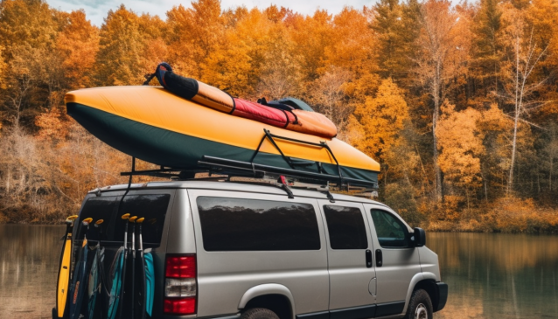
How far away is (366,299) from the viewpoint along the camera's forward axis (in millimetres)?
7063

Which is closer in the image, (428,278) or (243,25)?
(428,278)

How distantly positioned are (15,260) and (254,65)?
35500 millimetres

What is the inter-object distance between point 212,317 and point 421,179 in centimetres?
3985

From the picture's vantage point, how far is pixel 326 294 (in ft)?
21.4

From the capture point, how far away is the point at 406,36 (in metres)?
49.3

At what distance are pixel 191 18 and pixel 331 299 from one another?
53297 mm

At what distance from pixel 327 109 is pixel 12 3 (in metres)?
55.7

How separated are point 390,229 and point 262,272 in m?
2.64

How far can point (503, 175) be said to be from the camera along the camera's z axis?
41.8 meters

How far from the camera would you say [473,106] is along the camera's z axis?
48273 mm

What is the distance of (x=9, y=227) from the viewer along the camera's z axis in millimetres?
44372

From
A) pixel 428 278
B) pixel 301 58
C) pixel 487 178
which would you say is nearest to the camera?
pixel 428 278

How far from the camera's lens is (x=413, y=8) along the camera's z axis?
4923 centimetres

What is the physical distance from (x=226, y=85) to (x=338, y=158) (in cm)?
4455

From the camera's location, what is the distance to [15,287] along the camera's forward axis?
45.5 feet

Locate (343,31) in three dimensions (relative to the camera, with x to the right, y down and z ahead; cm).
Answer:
(582, -1150, 5356)

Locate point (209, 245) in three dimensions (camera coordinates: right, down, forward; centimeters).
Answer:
(-63, 78, 537)

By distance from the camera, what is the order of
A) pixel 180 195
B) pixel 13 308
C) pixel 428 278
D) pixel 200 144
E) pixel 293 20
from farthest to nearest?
1. pixel 293 20
2. pixel 13 308
3. pixel 428 278
4. pixel 200 144
5. pixel 180 195

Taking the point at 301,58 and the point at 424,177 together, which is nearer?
the point at 424,177

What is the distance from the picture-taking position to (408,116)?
144 ft

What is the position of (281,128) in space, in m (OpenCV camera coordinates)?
(0.03, -0.38, 7.31)

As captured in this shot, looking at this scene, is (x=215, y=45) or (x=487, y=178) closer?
(x=487, y=178)
